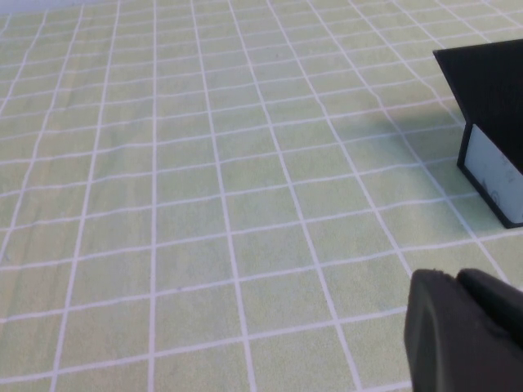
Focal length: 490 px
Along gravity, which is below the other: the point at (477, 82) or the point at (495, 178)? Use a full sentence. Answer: Of the point at (477, 82) and the point at (495, 178), the point at (495, 178) is lower.
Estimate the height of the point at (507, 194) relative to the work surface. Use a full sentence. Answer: Measured up from the work surface, the point at (507, 194) is at 0.017 m.
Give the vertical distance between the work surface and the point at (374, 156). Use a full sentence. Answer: Measured up from the work surface, the point at (374, 156) is at 0.000 m.
